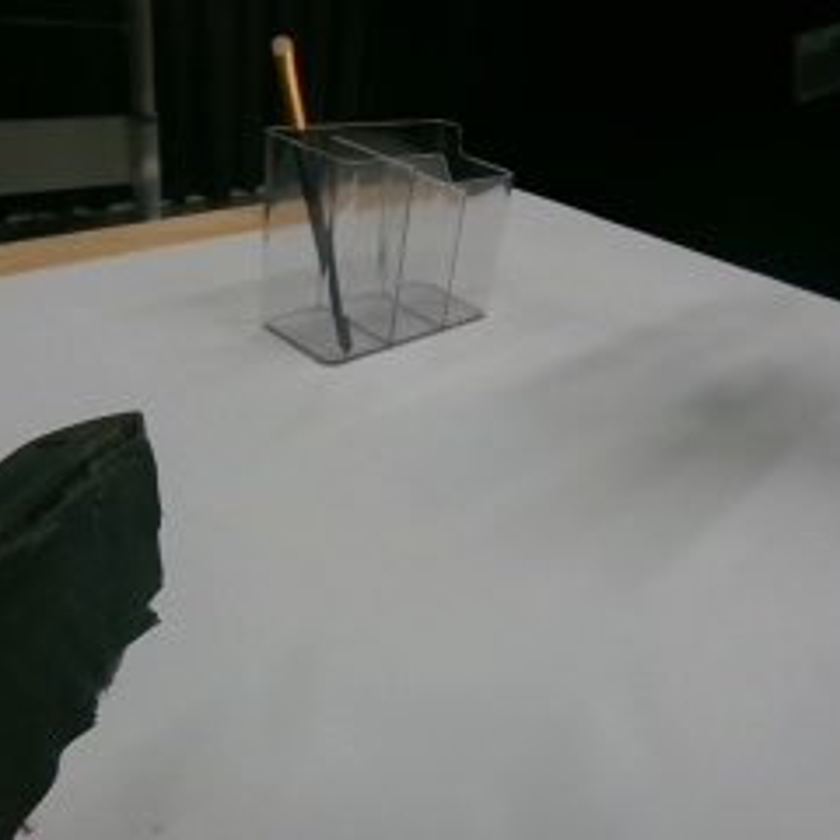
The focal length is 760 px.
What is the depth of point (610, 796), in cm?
20.2
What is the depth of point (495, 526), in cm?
29.3
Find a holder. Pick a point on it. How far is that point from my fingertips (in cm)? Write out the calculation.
Where the fingertips would meet: pixel (516, 471), depth ≈ 11.4 cm
Holder: pixel (390, 236), depth ≈ 36.9 cm
Ahead = object depth − fingertip depth = 36.9 − 11.4 = 25.5 cm
Right of the fingertips ≈ -4.0 cm
Down from the fingertips ≈ -9.7 cm
Distance = √(ahead² + right² + down²) = √(25.5² + (-4.0)² + (-9.7)²) = 27.6 cm
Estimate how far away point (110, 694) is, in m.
0.205
